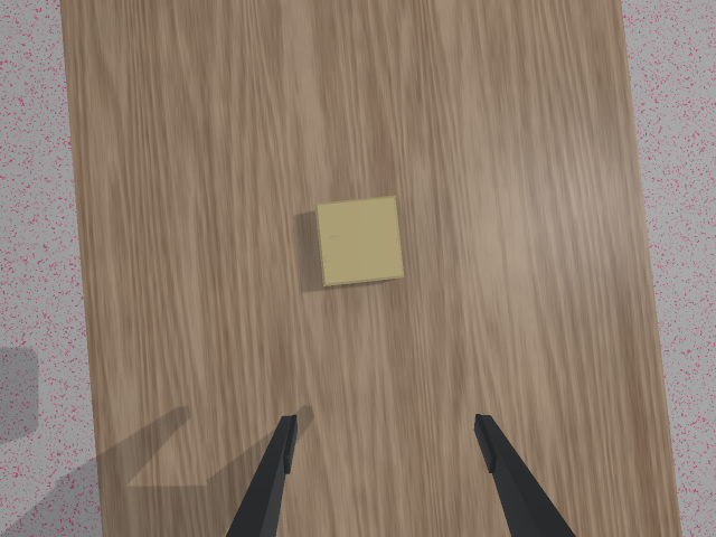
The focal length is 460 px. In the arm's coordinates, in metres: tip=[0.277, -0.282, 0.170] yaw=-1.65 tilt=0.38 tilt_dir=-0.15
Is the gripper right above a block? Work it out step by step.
Block: pixel (359, 241)
Going straight down, the gripper lands at: (369, 365)
Gap right in the picture ≈ -0.007 m
Gap up in the picture ≈ 0.073 m
Picture right, in the arm's axes = (cos(yaw), sin(yaw)) = (cos(-1.65), sin(-1.65)) = (-0.079, -0.997)
Picture up, in the arm's axes = (-sin(yaw), cos(yaw)) = (0.997, -0.079)
Move = gap right · picture right + gap up · picture up = -0.007 · (-0.079, -0.997) + 0.073 · (0.997, -0.079) = (0.073, 0.001) m
Target = tip + move = (0.277, -0.282) + (0.073, 0.001) = (0.350, -0.281) m
Length of the move = √(0.073² + 0.001²) = 0.073 m
Lined up (within 0.02 m)? 0.073 ≥ 0.02, so no
